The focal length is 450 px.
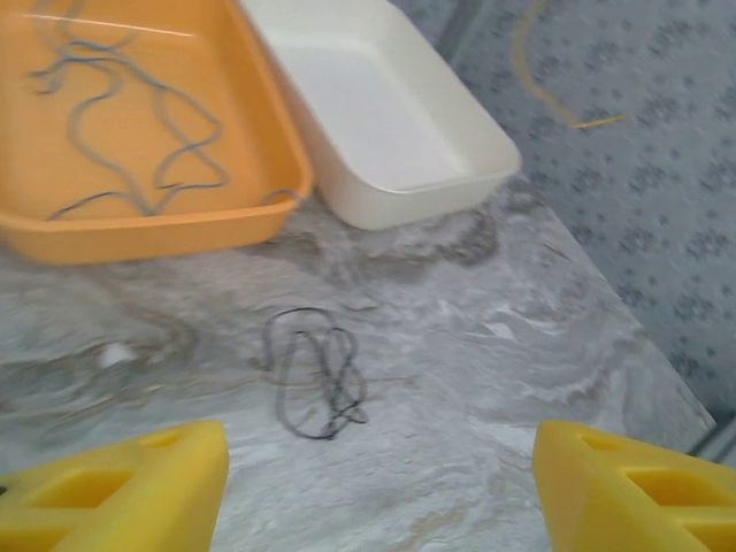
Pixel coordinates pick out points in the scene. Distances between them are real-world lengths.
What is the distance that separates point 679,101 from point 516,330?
1.192ft

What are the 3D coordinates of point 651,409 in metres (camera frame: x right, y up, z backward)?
(0.315, -0.151, -0.507)

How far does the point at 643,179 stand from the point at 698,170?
0.066 metres

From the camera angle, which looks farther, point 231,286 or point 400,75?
point 400,75

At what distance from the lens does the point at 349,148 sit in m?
0.553

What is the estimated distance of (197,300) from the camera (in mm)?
375

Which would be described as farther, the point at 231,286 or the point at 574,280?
the point at 574,280

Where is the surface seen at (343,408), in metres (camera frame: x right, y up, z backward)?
(-0.025, -0.109, -0.372)

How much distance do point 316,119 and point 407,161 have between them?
178 millimetres

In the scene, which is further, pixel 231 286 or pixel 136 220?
pixel 231 286

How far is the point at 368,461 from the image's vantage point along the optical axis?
1.166 ft

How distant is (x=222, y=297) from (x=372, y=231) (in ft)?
0.594

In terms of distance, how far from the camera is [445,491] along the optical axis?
0.365 m

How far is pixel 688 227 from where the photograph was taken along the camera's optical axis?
58.0 centimetres

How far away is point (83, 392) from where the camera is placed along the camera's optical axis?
0.307 meters

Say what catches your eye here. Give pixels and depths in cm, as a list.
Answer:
- table [518, 378]: 45.9 cm

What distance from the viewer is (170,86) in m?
0.493

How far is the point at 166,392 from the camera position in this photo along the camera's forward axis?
12.88 inches
